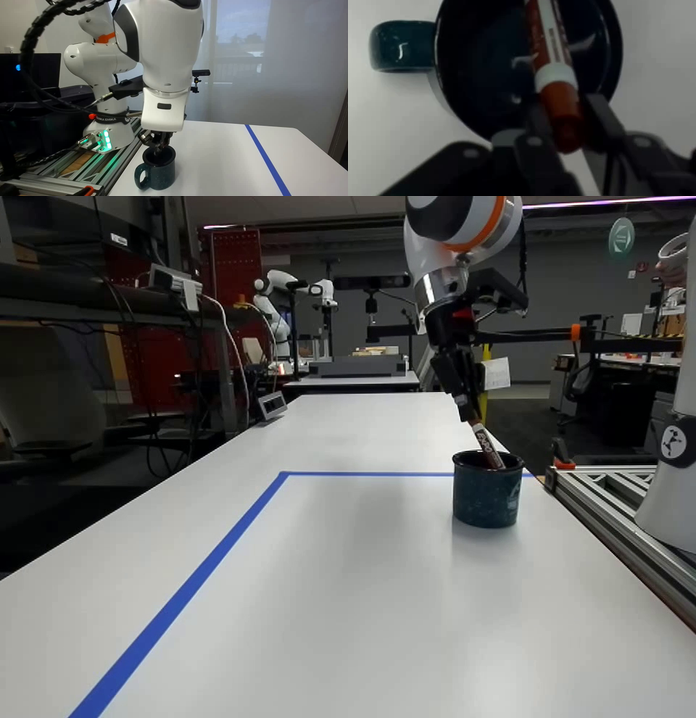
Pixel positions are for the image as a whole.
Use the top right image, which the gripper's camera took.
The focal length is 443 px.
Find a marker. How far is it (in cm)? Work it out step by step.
Location: (551, 54)
Edge pixels: (534, 71), (571, 62)
Size in pixels = sqrt((571 - 534)**2 + (71 - 62)**2) = 38 px
Physical size ~ 1.6 cm
Distance from the camera = focal length * physical size / size in pixels = 443 * 1.6 / 38 = 18.7 cm
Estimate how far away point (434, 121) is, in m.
0.306
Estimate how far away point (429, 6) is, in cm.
30.8
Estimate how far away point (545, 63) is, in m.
0.186
